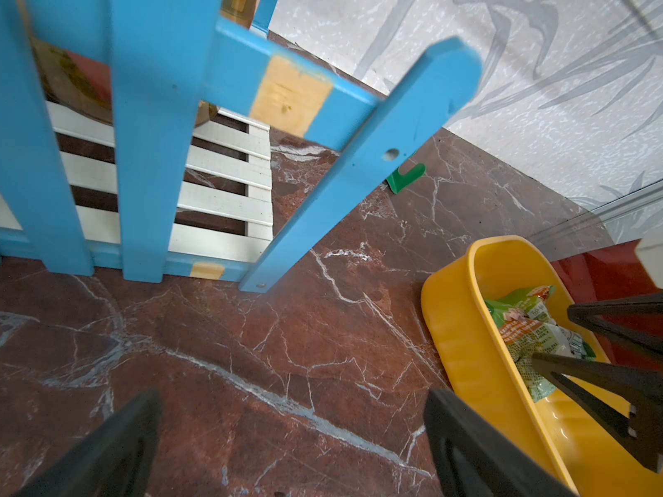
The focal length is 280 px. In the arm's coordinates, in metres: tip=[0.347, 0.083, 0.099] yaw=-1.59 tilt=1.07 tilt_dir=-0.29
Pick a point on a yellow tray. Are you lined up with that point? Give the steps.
Yellow tray: at (568, 433)
Spot straight below the gripper: (227, 412)
Error right in the picture ≈ 0.347 m
Error up in the picture ≈ -0.016 m
Picture right, in the arm's axes = (cos(yaw), sin(yaw)) = (cos(-1.59), sin(-1.59)) = (-0.019, -1.000)
Picture up, in the arm's axes = (-sin(yaw), cos(yaw)) = (1.000, -0.019)
Move = error right × picture right + error up × picture up = 0.347 × (-0.019, -1.000) + (-0.016) × (1.000, -0.019) = (-0.023, -0.347) m
New position = tip + move = (0.347, 0.083) + (-0.023, -0.347) = (0.324, -0.264) m
Length of the move = √((-0.023)² + (-0.347)²) = 0.348 m
Lined up (within 0.02 m)? 0.348 ≥ 0.02, so no
